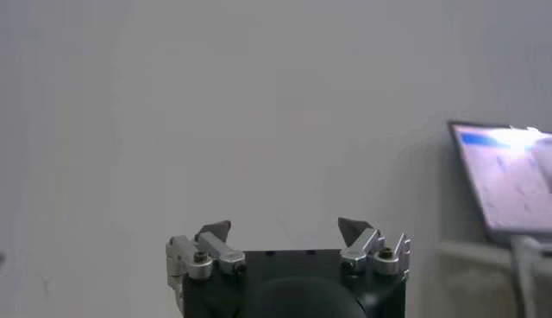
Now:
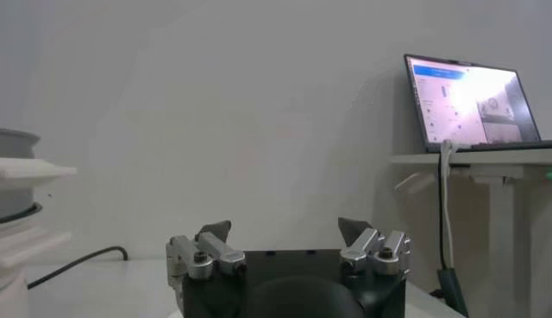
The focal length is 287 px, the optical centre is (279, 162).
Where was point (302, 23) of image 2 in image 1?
[331, 91]
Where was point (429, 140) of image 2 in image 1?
[491, 226]
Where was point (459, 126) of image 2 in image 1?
[525, 207]
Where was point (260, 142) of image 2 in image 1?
[284, 222]
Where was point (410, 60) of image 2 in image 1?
[456, 128]
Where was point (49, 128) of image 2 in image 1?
[54, 206]
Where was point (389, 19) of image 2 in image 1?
[428, 84]
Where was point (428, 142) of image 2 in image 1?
[489, 228]
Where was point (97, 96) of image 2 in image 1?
[108, 171]
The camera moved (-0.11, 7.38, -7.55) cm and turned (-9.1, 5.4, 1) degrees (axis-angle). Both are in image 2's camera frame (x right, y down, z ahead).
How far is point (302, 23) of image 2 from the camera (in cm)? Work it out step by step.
Match in image 1: (331, 91)
Lens distortion: small
Without the rotation = (331, 91) rotated by (9.1, -5.4, -1) degrees = (304, 41)
Disparity in y = 41 - 23 = 18 px
Pixels from centre = 41 - 162 = -121 px
Depth = (focal length * move down - pixels from centre * move ahead) / disparity = (287 * 7.38 - (-121) * (-7.55)) / 18 = (2118.06 - 913.55) / 18 = 1204.51 / 18 = 66.9 cm
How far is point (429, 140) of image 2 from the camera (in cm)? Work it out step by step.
Match in image 1: (491, 226)
Lens distortion: small
Without the rotation = (491, 226) rotated by (9.1, -5.4, -1) degrees = (449, 174)
Disparity in y = 174 - 140 = 34 px
Pixels from centre = 174 - 162 = 12 px
Depth = (focal length * move down - pixels from centre * move ahead) / disparity = (287 * 7.38 - 12 * (-7.55)) / 34 = (2118.06 - (-90.6)) / 34 = 2208.66 / 34 = 65.0 cm
